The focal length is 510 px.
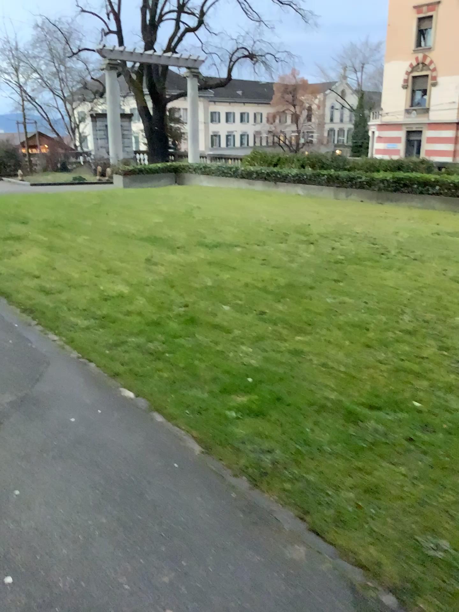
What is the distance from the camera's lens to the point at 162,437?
2.70 meters

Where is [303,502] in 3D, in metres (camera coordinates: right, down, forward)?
(0.32, 0.87, 2.19)

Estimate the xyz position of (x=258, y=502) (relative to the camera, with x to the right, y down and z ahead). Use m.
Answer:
(0.13, 0.88, 2.21)

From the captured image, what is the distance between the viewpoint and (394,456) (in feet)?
8.13

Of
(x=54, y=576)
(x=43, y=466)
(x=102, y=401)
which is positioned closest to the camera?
(x=54, y=576)

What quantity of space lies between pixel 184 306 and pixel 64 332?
1090 mm

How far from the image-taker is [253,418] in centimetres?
285

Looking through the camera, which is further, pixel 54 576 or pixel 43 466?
pixel 43 466

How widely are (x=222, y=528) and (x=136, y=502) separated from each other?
40cm

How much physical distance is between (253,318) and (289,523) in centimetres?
238

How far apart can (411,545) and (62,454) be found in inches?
64.8

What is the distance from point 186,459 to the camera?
252 cm

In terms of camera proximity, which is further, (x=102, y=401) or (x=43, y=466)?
(x=102, y=401)

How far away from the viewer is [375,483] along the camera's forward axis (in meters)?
2.29

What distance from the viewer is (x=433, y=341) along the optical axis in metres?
3.77

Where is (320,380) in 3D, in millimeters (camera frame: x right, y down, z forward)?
(587, 517, 3250)

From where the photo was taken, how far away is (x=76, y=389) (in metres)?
3.21

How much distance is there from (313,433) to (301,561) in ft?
2.85

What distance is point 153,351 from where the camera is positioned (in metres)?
3.74

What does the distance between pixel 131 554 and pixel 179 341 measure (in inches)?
82.0

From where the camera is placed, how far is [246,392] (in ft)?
10.3

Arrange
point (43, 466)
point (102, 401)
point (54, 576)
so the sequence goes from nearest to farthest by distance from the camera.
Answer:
point (54, 576)
point (43, 466)
point (102, 401)
